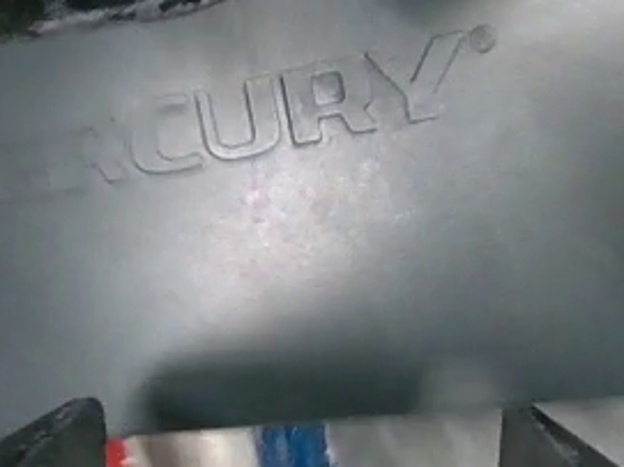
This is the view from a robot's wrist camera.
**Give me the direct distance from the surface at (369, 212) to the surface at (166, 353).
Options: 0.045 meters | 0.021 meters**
0.045 meters

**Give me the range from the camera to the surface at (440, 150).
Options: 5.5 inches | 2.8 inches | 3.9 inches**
5.5 inches

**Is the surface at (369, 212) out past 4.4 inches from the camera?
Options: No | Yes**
Yes

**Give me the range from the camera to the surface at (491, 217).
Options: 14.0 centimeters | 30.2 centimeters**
14.0 centimeters

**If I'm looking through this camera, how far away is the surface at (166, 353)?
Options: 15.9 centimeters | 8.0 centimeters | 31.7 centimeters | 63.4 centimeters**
15.9 centimeters

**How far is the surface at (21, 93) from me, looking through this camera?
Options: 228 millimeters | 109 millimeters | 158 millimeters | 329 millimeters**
158 millimeters

